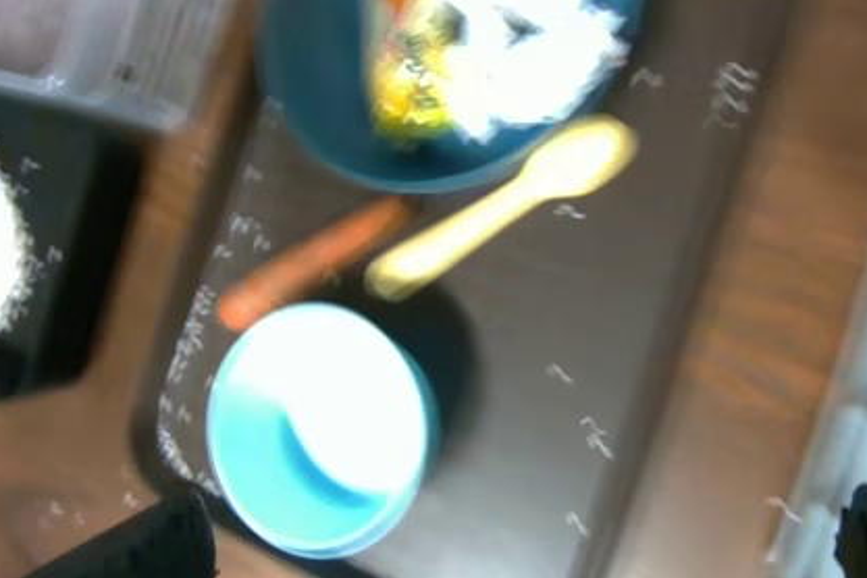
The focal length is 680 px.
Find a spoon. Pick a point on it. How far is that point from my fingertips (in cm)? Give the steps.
Where the fingertips would meet: at (511, 548), depth ≈ 9.5 cm
Spoon: at (587, 154), depth ≈ 34.5 cm
Ahead = object depth − fingertip depth = 34.5 − 9.5 = 25.0 cm
Right of the fingertips ≈ 3.8 cm
Down from the fingertips ≈ -10.9 cm
Straight-line distance = √(ahead² + right² + down²) = √(25.0² + 3.8² + (-10.9)²) = 27.5 cm
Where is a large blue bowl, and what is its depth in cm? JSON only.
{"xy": [308, 50], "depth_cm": 37.6}
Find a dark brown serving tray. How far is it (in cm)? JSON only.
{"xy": [541, 335], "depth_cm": 35.2}
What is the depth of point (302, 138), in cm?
35.2
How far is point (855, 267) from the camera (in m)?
0.31
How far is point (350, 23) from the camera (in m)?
0.39
